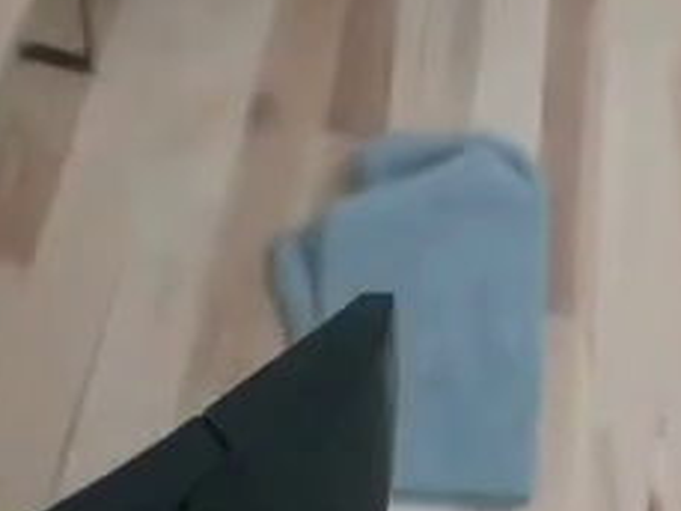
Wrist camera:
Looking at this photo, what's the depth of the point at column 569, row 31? Close to 62.8 centimetres.
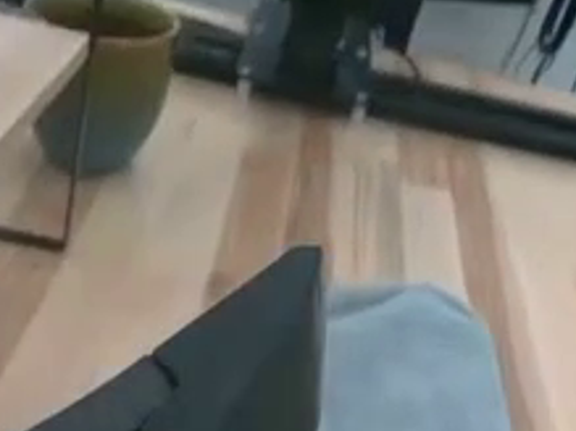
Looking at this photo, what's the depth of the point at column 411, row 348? Close to 49.2 centimetres.
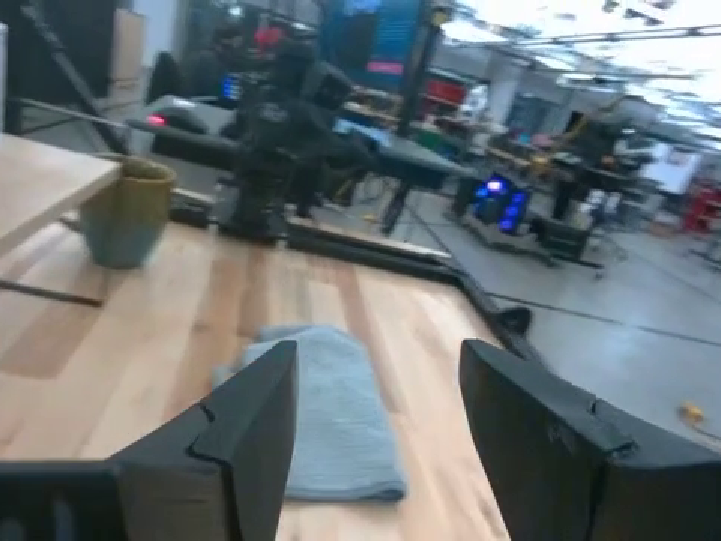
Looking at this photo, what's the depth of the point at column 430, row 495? Close to 37.8 centimetres.
